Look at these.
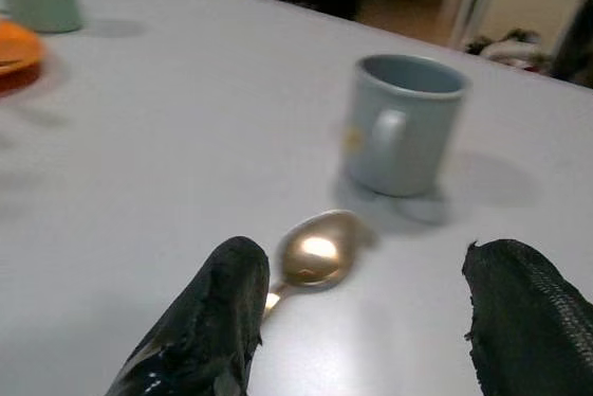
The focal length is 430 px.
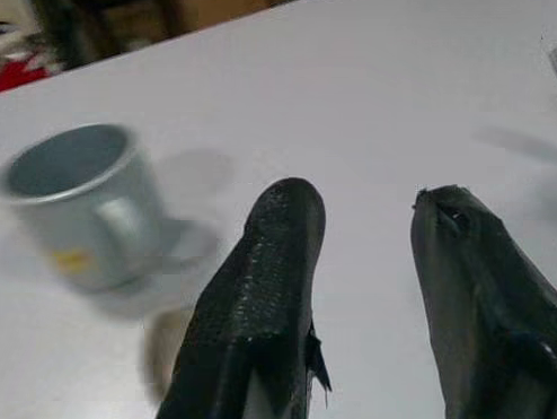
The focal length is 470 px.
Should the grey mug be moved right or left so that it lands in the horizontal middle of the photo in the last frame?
right

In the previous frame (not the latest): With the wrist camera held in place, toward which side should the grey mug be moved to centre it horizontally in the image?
left

